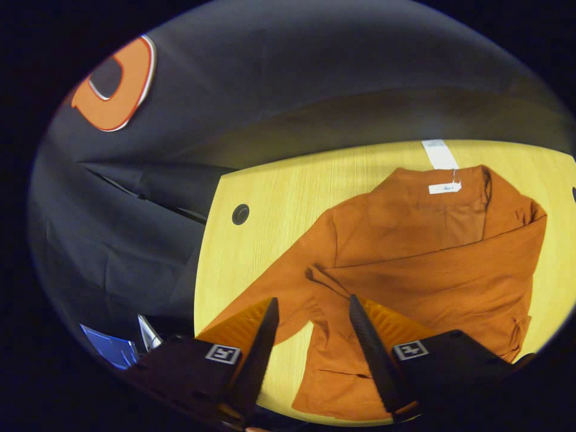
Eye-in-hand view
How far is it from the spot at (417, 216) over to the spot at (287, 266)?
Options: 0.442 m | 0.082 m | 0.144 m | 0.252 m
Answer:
0.252 m
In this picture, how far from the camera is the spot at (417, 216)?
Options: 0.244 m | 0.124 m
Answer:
0.244 m
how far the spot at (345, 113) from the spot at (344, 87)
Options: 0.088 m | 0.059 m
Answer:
0.059 m
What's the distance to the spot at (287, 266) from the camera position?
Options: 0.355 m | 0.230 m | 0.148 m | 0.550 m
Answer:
0.355 m
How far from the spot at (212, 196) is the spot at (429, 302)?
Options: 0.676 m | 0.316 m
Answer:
0.676 m
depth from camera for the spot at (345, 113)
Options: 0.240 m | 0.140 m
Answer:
0.240 m
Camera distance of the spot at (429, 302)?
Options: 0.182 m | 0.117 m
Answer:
0.182 m
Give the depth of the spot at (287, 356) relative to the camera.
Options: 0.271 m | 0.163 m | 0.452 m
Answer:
0.271 m
